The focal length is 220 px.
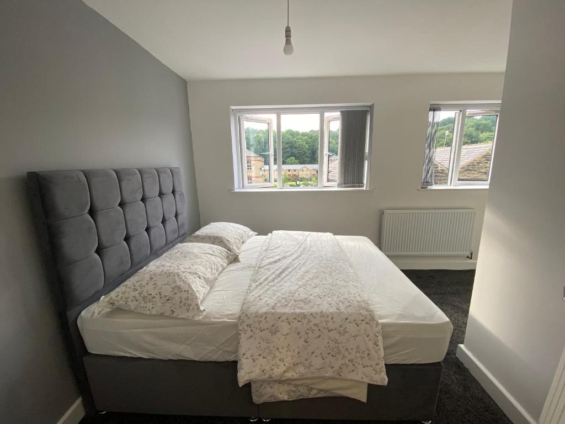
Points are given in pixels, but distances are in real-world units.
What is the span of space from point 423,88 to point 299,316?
2884 millimetres

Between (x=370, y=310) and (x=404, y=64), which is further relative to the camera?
(x=404, y=64)

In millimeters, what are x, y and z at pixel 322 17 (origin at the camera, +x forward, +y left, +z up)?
(1476, -275, 1331)

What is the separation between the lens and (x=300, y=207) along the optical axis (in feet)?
9.32

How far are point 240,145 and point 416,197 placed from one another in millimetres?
2396

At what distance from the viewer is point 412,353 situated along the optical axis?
110cm

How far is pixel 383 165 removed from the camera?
2.70 m

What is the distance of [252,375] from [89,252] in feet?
3.47

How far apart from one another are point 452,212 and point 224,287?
2876 mm

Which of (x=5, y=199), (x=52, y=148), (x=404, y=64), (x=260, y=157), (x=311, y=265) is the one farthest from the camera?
(x=260, y=157)

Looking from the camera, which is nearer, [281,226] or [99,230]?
[99,230]

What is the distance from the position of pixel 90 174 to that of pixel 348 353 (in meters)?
1.64

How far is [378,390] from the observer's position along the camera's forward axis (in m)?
1.12

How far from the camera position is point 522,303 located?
1.19 metres

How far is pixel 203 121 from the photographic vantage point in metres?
2.62

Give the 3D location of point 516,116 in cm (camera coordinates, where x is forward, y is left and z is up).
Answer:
(121, -131, 54)

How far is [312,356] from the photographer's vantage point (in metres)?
1.05

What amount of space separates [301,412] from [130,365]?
958 mm

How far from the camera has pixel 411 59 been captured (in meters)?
2.10

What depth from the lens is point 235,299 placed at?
4.25 ft

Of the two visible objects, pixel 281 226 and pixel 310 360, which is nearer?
pixel 310 360

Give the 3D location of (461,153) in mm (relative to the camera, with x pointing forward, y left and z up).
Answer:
(2871, -2391, 785)

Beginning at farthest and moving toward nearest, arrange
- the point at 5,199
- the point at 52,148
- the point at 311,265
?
1. the point at 311,265
2. the point at 52,148
3. the point at 5,199
